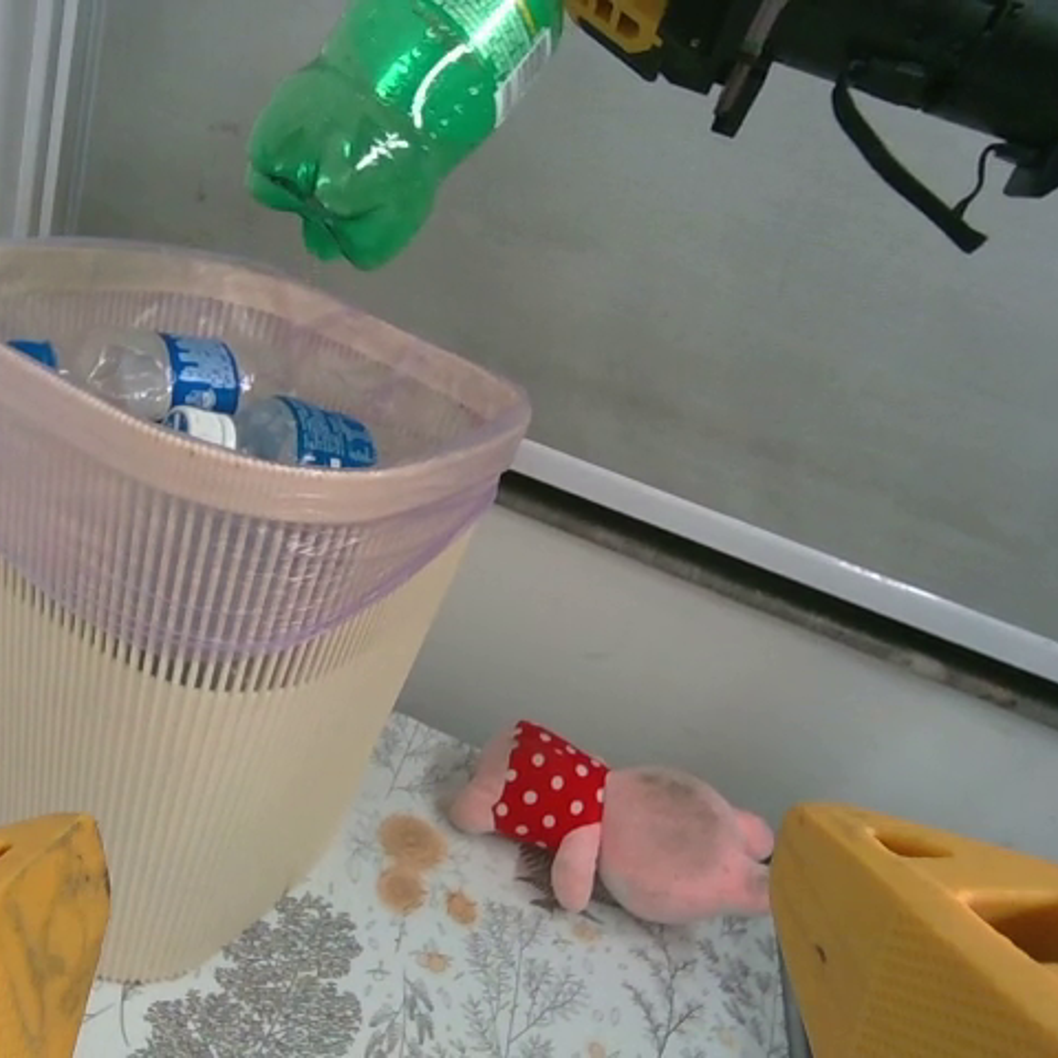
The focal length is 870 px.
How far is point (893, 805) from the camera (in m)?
0.733
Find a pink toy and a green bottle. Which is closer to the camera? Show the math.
Pink toy: pixel (677, 854), depth ≈ 53.0 cm
Green bottle: pixel (413, 82), depth ≈ 27.3 cm
Compare the depths: 27.3 < 53.0
Closer: green bottle
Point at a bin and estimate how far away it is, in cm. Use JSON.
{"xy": [177, 627], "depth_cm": 32.3}
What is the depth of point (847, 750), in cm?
72.8
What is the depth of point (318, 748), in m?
0.417
